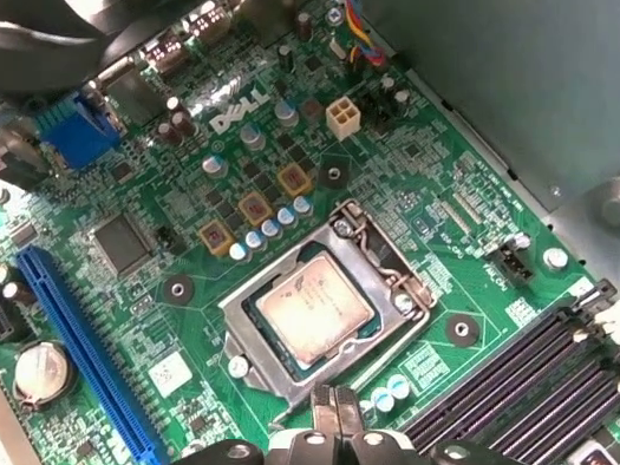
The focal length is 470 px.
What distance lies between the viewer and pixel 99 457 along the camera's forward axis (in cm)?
16.7

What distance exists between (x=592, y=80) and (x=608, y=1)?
2.3 centimetres

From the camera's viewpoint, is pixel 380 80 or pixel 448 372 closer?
pixel 448 372

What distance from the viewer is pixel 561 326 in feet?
0.528

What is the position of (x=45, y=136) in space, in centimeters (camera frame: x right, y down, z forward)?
(-9.6, -3.5, 16.7)

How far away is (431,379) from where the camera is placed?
0.545 feet

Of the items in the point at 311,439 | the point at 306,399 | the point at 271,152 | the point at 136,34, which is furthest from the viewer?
the point at 271,152

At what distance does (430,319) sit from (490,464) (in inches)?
3.00

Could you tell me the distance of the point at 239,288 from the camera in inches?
6.82

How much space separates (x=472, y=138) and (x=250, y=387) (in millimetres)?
129

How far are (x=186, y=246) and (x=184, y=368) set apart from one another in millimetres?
46

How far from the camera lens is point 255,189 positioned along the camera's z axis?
18.4 centimetres

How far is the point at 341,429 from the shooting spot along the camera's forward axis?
121 millimetres

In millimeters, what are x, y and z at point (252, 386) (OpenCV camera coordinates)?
(-21, 55, 168)

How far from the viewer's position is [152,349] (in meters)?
0.175

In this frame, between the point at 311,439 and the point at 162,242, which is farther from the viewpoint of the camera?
the point at 162,242

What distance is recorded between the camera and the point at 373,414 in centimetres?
16.5

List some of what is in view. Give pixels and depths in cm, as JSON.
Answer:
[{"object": "cpu", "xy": [313, 314], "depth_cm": 16.7}, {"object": "green motherboard", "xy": [449, 234], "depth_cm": 17.6}]
